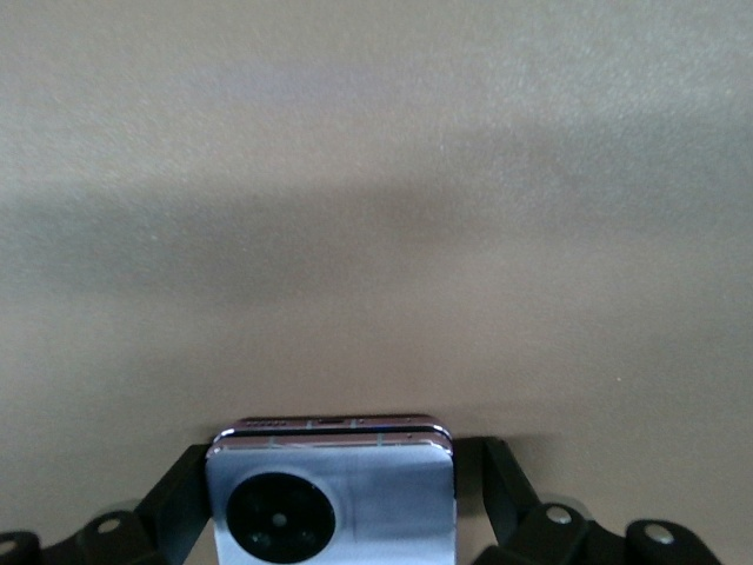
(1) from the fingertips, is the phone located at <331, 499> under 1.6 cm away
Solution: Nope.
